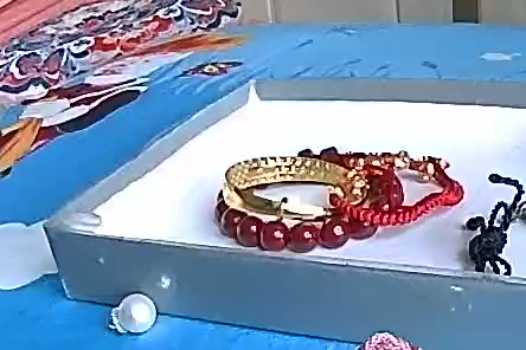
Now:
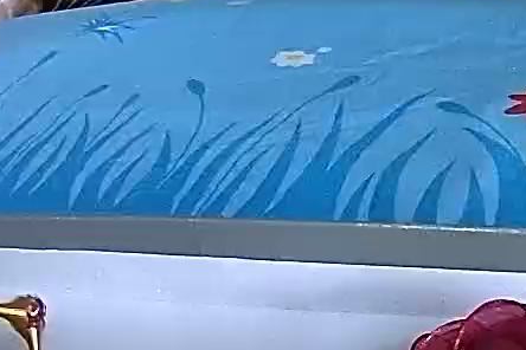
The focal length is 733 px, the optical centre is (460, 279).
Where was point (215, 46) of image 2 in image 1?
[437, 48]
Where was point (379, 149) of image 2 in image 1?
out of view
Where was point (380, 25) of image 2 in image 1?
out of view
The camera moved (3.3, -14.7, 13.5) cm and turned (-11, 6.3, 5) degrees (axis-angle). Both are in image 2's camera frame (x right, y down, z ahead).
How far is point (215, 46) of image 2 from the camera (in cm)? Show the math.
Match in image 1: (437, 48)
Lens distortion: too large to triangulate
Depth ≈ 34.6 cm
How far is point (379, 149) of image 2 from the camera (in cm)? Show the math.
Match in image 1: out of view, so can't triangulate
Depth ≈ 27.2 cm
